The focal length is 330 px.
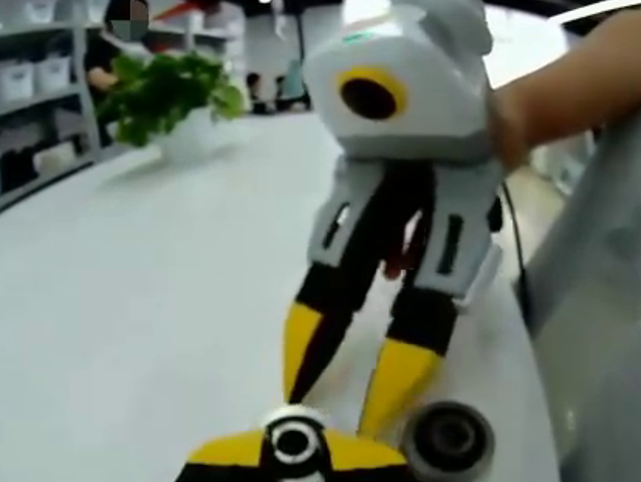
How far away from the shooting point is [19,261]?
0.335 metres

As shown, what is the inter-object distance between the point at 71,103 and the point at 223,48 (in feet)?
6.910

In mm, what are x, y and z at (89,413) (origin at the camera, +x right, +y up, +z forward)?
(-134, -97, 137)

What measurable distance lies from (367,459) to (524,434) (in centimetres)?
10.7

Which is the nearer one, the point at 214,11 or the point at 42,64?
the point at 42,64

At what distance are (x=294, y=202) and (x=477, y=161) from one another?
305 mm

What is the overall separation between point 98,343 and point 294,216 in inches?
9.74

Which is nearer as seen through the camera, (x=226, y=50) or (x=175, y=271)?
(x=175, y=271)

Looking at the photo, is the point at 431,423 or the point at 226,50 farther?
the point at 226,50

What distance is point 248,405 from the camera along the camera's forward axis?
5.97 inches

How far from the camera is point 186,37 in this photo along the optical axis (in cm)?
263.3

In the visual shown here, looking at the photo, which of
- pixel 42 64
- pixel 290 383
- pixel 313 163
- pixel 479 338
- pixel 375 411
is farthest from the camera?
pixel 42 64

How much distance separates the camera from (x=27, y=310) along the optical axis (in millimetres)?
226

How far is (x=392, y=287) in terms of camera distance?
24.2 centimetres

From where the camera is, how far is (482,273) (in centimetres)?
11.5

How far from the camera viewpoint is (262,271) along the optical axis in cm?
26.8

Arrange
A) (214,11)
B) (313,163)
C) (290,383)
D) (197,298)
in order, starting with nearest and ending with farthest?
(290,383), (197,298), (313,163), (214,11)

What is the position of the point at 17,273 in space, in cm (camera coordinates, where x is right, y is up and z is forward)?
(-40.3, -3.0, 30.1)

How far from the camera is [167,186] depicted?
553 mm

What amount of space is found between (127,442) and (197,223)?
28.4cm

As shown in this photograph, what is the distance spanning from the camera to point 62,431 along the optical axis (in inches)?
4.77

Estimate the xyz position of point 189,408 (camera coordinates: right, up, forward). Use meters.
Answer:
(-0.069, -0.088, 0.148)

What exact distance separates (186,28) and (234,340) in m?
3.498
